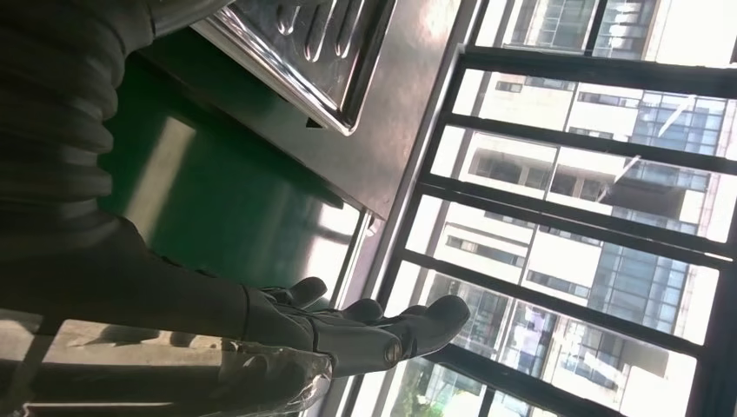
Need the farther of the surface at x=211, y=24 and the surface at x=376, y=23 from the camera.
The surface at x=376, y=23

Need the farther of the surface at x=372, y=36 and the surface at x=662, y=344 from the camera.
The surface at x=662, y=344

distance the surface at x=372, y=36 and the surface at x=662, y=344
About 1934 mm

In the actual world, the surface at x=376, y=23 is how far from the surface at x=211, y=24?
About 170 mm

